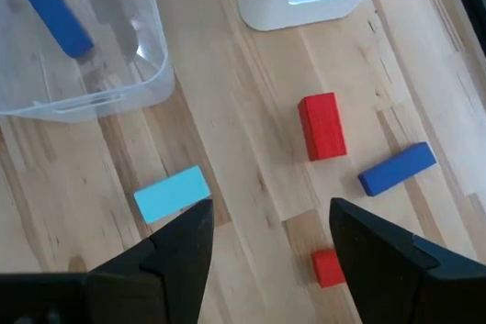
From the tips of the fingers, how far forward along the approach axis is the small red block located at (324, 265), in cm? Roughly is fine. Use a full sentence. In the pointing direction, the distance still to close between the jaws and the small red block located at (324, 265) is 13 cm.
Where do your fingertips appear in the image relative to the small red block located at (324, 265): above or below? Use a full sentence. In the image, the fingertips are above the small red block located at (324, 265).
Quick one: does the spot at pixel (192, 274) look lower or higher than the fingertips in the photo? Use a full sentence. The spot at pixel (192, 274) is lower in the photo.
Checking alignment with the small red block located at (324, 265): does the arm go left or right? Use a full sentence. Horizontally, the small red block located at (324, 265) is offset from the gripper to the right.
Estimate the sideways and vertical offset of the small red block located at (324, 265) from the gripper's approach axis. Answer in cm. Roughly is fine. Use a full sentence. The sideways and vertical offset from the gripper's axis to the small red block located at (324, 265) is 6 cm to the right and 14 cm down.
